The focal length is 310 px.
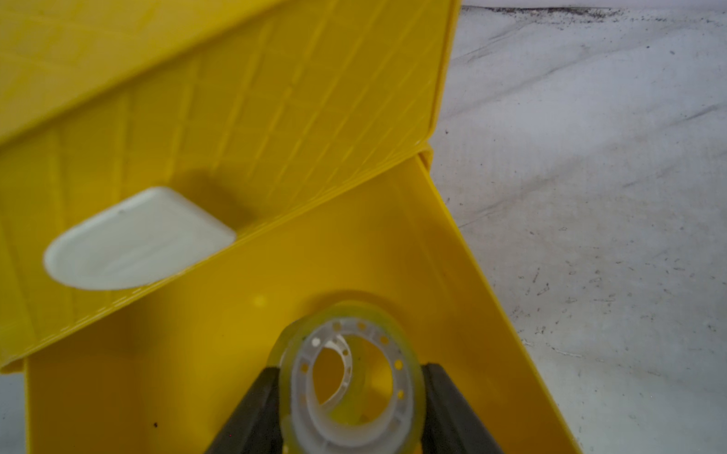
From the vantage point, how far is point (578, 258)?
0.25 meters

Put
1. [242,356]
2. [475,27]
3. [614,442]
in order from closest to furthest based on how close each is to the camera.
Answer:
[242,356] → [614,442] → [475,27]

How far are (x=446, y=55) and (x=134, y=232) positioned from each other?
0.09 m

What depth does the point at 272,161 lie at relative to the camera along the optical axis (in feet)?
0.27

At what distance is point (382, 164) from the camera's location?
0.12 m

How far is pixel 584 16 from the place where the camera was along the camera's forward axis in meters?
0.31

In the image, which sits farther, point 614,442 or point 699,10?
point 699,10

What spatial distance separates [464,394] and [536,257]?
137mm

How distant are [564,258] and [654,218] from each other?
0.248 ft

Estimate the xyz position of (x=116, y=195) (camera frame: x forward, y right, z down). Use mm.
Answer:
(67, -56, -7)

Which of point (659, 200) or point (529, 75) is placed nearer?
point (659, 200)

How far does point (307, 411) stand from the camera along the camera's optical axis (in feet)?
0.31

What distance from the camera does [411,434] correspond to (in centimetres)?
8.8

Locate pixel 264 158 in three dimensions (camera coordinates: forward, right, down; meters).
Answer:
(0.081, -0.027, -0.017)

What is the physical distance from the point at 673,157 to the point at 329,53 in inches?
12.99

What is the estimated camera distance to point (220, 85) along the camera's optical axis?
5.7cm

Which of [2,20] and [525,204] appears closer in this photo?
[2,20]

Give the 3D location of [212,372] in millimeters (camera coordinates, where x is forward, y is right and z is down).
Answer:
(171, -83, 74)

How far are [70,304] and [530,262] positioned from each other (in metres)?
0.27

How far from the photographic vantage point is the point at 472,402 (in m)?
0.16

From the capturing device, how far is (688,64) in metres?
0.28

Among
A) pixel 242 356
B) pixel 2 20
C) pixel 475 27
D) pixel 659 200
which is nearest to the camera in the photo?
pixel 2 20

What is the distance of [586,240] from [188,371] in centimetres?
29.0
